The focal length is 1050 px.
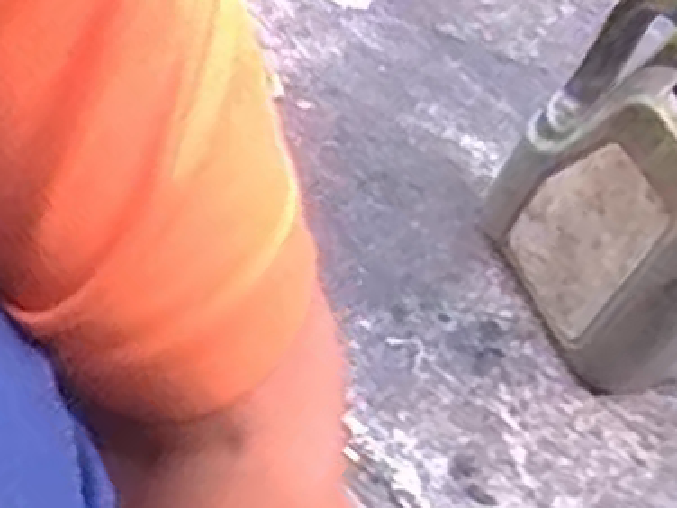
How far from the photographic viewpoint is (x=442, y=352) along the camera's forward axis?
0.648 m

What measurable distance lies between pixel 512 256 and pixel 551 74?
0.712 feet

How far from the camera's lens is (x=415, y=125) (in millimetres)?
762

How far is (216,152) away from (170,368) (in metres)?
0.050

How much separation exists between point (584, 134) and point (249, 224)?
1.363 feet

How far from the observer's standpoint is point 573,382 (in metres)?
0.654

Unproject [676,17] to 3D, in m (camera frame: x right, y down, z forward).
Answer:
(0.172, -0.124, 0.573)

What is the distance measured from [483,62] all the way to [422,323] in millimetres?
268

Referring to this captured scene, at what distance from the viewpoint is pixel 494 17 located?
87.7cm

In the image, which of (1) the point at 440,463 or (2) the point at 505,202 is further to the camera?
(2) the point at 505,202

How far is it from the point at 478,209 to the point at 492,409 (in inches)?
5.60

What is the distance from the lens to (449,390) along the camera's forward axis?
24.84 inches

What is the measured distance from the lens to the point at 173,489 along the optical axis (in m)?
0.249

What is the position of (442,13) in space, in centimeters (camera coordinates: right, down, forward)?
(8.3, -19.7, 87.1)

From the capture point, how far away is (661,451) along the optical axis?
0.639 metres

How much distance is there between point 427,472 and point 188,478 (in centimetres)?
35.9

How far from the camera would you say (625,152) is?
0.577 metres

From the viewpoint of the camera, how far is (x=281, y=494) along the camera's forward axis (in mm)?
250

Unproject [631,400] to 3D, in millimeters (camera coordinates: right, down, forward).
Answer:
(165, 83, 656)
